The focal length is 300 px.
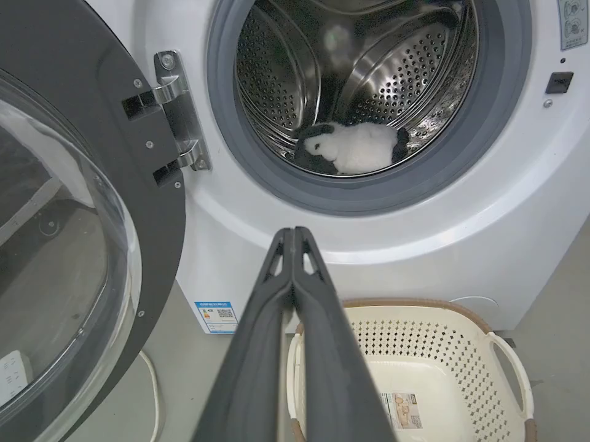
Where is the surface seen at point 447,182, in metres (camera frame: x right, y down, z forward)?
(0.196, -0.050, 0.388)

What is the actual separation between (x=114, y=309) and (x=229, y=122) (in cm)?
23.0

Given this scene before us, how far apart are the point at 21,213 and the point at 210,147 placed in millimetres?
202

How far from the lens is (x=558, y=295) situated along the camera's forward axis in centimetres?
64.4

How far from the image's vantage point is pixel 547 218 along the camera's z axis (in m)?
0.391

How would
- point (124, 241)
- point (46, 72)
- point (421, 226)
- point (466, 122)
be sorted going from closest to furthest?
point (46, 72) < point (124, 241) < point (466, 122) < point (421, 226)

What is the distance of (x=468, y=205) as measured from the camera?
1.339ft

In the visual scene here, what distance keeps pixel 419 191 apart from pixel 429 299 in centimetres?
21.4

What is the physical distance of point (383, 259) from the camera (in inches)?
18.15

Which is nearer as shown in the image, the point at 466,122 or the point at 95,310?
the point at 95,310

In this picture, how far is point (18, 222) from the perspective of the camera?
0.782 ft

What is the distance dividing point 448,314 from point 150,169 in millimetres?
486

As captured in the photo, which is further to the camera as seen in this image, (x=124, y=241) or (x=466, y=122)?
(x=466, y=122)

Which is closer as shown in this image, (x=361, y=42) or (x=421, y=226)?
(x=421, y=226)

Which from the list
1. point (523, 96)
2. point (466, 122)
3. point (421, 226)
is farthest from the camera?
point (421, 226)

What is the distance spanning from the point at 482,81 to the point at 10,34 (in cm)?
43.7

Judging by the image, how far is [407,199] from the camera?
0.409 meters

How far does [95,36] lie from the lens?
0.230 m

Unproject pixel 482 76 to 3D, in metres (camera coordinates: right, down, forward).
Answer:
(0.214, -0.166, 0.336)

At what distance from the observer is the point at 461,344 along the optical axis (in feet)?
1.640

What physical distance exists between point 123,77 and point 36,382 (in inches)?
11.71

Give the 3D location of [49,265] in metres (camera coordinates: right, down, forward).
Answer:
(-0.229, 0.042, 0.272)

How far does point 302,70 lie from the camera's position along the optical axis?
2.090 feet
